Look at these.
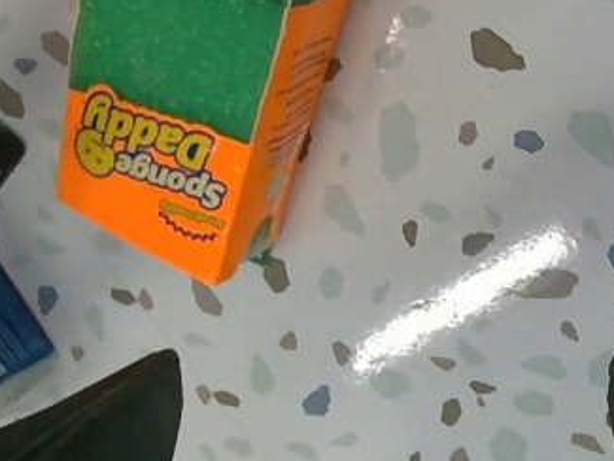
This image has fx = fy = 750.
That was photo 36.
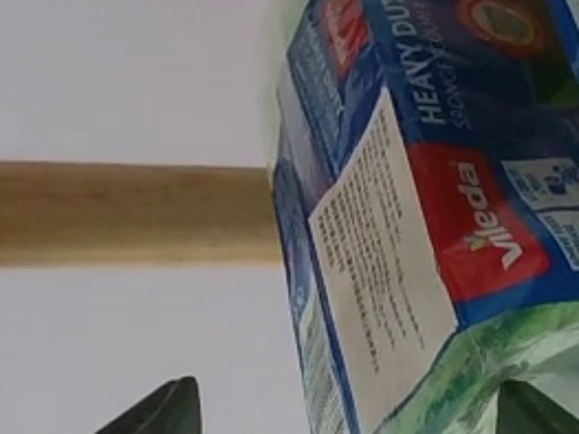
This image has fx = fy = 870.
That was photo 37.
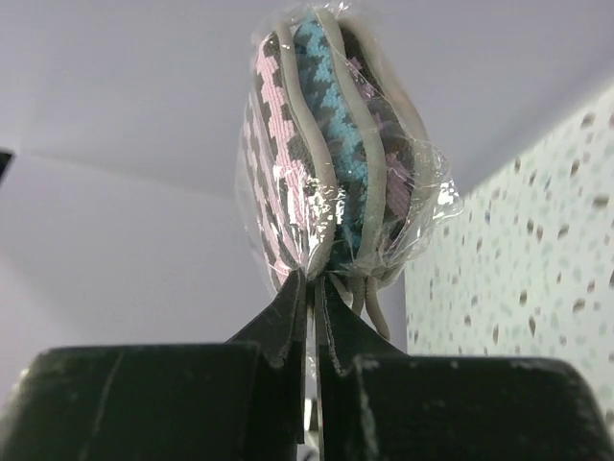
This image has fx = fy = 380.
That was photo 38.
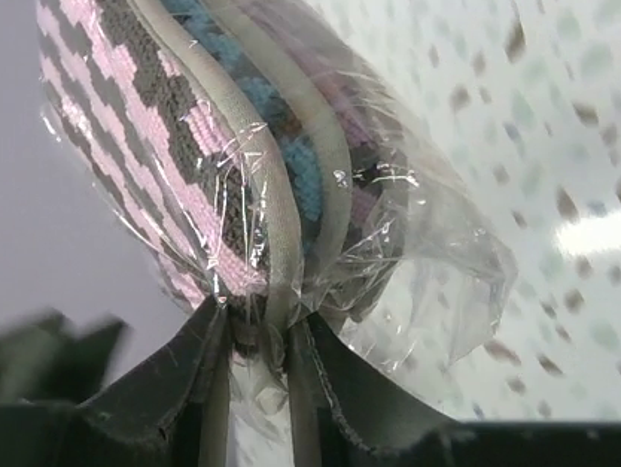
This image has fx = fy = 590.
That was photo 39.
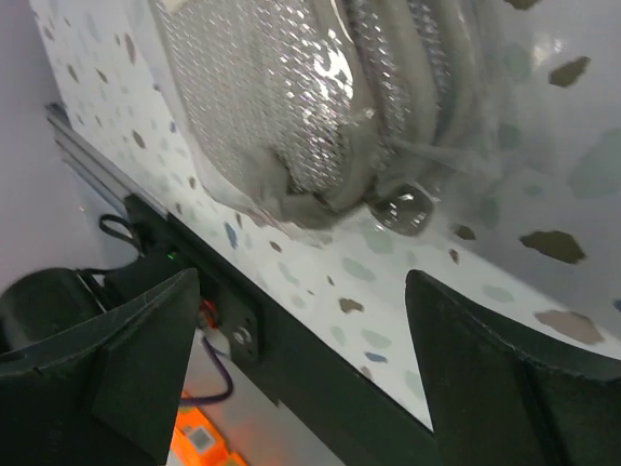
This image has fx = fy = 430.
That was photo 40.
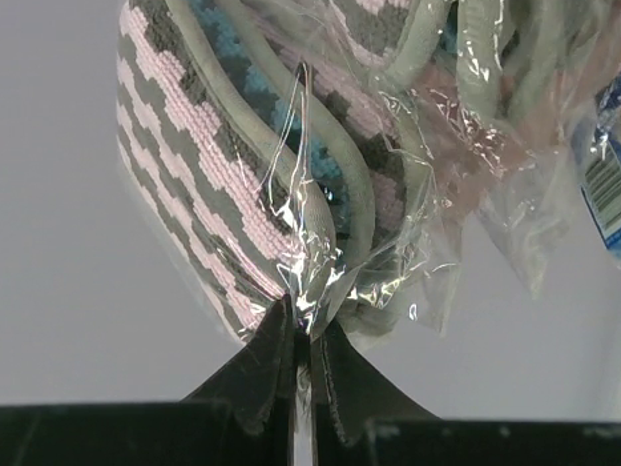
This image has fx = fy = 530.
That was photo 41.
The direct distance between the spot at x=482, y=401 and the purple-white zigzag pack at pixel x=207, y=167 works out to 0.480 meters.
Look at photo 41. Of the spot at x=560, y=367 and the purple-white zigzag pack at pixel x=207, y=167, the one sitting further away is the spot at x=560, y=367.
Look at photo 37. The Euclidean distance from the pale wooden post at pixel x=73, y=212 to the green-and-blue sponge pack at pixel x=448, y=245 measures 0.137 meters.
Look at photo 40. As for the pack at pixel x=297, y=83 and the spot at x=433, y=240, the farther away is the spot at x=433, y=240.
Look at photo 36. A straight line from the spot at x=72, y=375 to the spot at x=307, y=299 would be 0.152 meters long.
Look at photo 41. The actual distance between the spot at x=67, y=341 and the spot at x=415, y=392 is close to 0.323 meters.
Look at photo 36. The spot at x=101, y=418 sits 0.112 meters from the camera.
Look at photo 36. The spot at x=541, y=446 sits 0.280 meters from the camera.
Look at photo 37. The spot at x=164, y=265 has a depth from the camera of 0.246 meters.
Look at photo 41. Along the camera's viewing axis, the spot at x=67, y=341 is 0.400 meters out.
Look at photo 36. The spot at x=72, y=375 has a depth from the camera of 0.389 meters.
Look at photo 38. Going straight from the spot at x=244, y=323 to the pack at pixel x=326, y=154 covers 0.738 meters.
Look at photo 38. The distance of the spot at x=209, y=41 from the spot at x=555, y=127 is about 0.538 meters.
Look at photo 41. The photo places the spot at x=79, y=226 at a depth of 0.380 meters.
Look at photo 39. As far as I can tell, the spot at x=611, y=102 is 0.372 meters from the camera.
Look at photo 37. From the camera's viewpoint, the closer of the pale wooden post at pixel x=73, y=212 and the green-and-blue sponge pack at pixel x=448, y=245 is the green-and-blue sponge pack.
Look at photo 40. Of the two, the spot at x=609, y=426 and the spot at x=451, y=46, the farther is the spot at x=451, y=46.
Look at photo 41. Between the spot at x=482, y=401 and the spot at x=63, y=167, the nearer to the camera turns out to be the spot at x=63, y=167.
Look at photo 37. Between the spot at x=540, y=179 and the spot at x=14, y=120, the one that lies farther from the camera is the spot at x=14, y=120.
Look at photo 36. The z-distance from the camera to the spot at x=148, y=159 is 0.253 meters.
